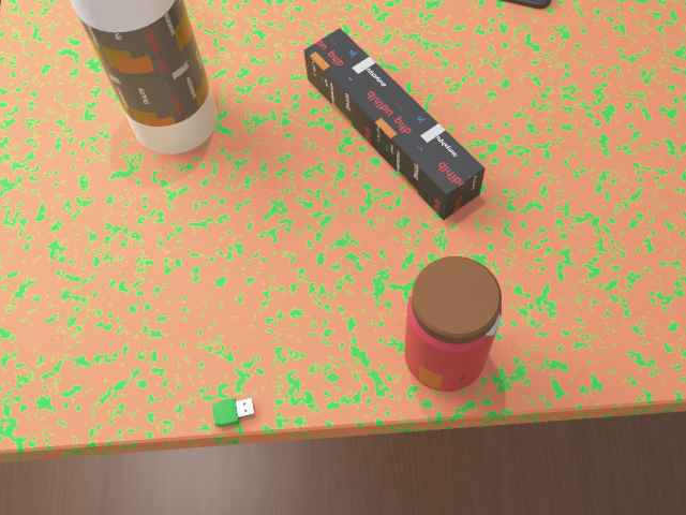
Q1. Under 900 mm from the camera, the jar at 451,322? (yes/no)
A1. yes

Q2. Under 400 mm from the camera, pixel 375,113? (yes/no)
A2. no

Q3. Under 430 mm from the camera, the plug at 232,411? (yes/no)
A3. no

